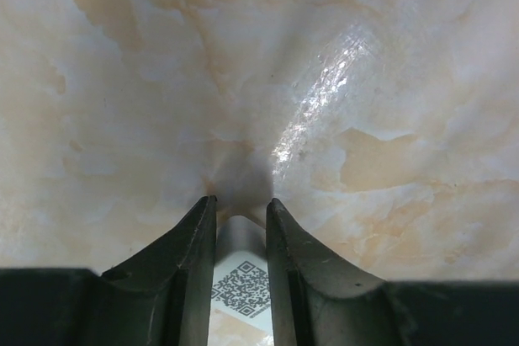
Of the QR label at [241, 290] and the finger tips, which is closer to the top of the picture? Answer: The finger tips
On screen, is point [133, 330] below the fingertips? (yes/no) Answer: Yes
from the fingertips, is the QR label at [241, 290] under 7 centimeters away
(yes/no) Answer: Yes
